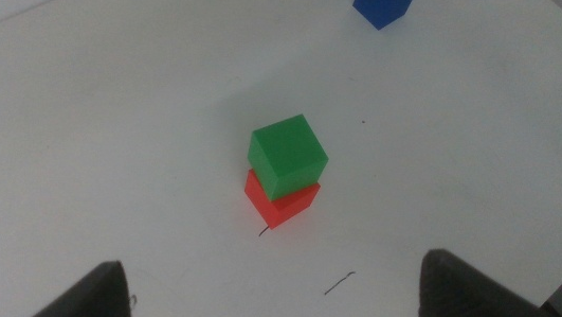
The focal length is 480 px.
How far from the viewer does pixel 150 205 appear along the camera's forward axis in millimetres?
474

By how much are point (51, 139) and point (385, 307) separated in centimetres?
37.8

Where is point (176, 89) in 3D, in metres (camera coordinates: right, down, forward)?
(-0.120, -0.079, 0.550)

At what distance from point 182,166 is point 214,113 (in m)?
0.08

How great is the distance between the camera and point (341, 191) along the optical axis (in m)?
0.51

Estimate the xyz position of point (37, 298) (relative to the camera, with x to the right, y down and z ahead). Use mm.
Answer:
(-216, 124, 417)

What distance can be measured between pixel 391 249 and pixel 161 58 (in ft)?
1.11

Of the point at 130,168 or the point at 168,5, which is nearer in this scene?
the point at 130,168

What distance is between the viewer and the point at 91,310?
0.09 m

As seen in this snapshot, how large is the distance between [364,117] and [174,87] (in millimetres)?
223

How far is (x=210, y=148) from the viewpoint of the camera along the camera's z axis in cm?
51.5

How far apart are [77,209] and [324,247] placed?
24.5 cm

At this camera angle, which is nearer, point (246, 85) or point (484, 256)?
point (484, 256)

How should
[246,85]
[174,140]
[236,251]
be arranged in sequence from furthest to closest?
[246,85] → [174,140] → [236,251]

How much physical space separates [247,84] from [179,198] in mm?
166

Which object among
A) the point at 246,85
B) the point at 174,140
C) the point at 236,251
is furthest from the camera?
the point at 246,85

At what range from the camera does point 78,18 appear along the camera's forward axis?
0.58 metres

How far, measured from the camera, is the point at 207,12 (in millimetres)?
615

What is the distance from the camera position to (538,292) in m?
0.48

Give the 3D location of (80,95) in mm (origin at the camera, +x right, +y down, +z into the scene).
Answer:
(-222, -69, 529)

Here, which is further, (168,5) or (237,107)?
(168,5)

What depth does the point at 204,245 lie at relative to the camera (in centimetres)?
46.0

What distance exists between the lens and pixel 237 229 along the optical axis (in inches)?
18.59
